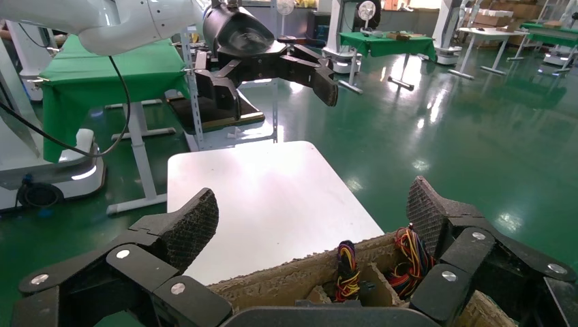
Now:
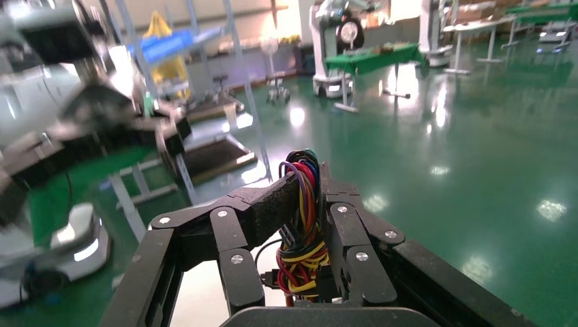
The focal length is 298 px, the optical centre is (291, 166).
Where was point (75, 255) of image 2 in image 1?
[73, 176]
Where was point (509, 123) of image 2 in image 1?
[497, 134]
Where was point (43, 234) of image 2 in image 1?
[53, 150]
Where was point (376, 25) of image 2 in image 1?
[394, 9]
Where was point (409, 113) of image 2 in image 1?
[408, 104]
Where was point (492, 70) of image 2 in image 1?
[493, 80]
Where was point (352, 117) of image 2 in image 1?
[354, 97]
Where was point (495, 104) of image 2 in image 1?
[489, 113]
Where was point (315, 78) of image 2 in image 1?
[325, 50]
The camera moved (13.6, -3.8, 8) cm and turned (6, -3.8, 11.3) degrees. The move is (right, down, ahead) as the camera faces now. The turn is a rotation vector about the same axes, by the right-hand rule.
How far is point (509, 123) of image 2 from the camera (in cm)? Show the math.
Match in image 1: (497, 134)
Lens distortion: small
With the camera's turn undone = (497, 134) rotated by (-6, 3.8, -11.3) degrees = (517, 121)
Shift in x = 517 - 509 = 8 px, too small to triangulate
Depth by eye ~ 300.1 cm
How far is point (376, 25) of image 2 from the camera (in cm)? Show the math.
Match in image 1: (394, 9)
Lens distortion: small
With the camera's turn undone = (394, 9) rotated by (-6, 3.8, -11.3) degrees = (381, 26)
Shift in x = 381 - 376 = 5 px, too small to triangulate
Depth by eye ~ 671.3 cm
